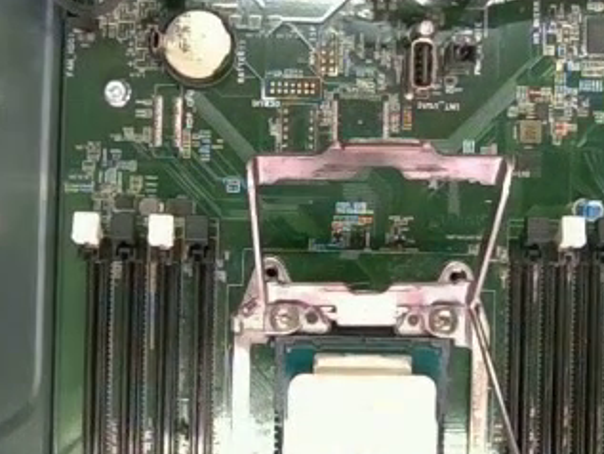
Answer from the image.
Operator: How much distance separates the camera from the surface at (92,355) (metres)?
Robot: 0.226
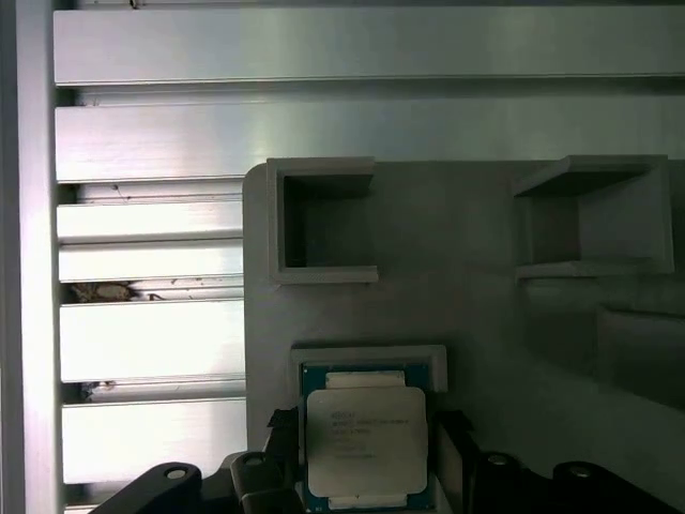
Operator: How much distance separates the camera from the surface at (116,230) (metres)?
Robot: 0.170
